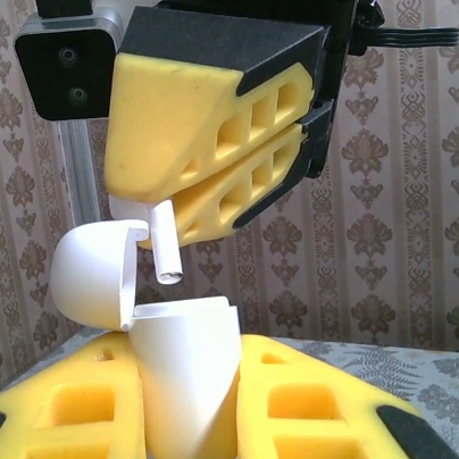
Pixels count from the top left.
If this photo were printed and then turned round through a half circle, which side would the raised lid be on, right or left? Right.
From the camera's view, which of the two is not the leftmost: the raised lid or the white stem-shaped earbud at (165, 248)? The white stem-shaped earbud.
